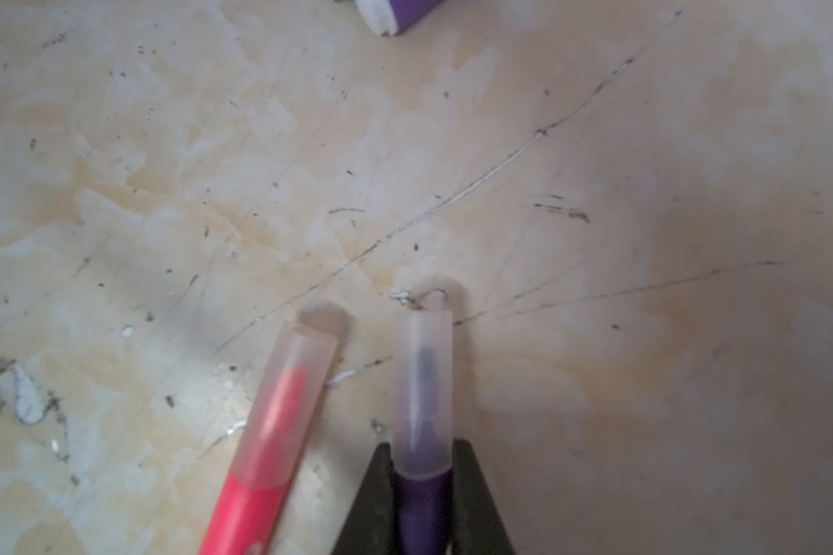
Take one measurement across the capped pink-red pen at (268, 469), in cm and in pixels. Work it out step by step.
Real span ~ 1.6 cm
Endpoints: (234, 457), (293, 479)
Apparent span = sqrt((293 - 234)**2 + (479 - 457)**2) = 63 px
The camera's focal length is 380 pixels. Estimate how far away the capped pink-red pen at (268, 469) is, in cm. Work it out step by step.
Depth = focal length * real span / apparent span = 380 * 1.6 / 63 = 9.7 cm
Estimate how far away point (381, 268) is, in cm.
10.9
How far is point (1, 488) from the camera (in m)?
0.105
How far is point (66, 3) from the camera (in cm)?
11.9
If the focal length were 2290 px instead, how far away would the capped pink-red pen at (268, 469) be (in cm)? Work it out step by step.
Depth = focal length * real span / apparent span = 2290 * 1.6 / 63 = 58.2 cm
